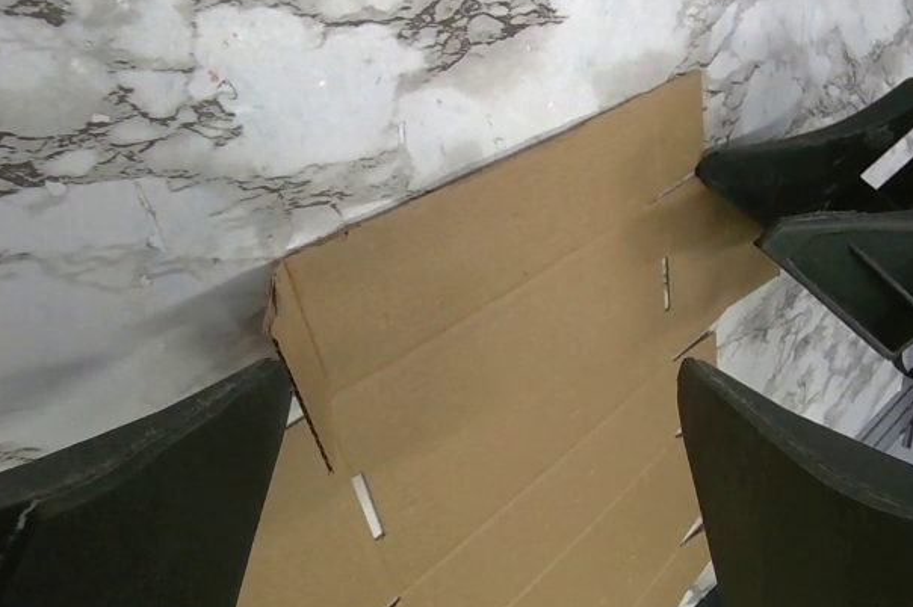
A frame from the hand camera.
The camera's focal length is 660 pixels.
The Euclidean distance from the gripper fingertips to the cardboard at (x=485, y=320) is 3.5 inches.
